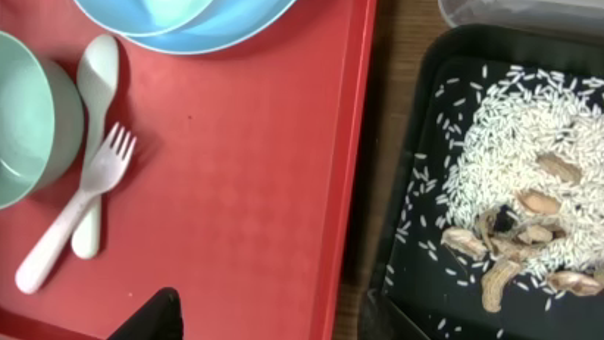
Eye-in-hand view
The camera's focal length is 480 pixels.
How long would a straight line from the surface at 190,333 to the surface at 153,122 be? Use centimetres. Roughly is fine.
About 15 cm, straight-line.
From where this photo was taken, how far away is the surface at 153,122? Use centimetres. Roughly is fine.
Close to 32 cm.
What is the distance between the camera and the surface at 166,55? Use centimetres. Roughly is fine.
Around 31 cm.
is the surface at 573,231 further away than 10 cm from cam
yes
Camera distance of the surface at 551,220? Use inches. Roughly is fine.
I'd estimate 11 in.
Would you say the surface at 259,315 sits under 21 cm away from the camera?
no
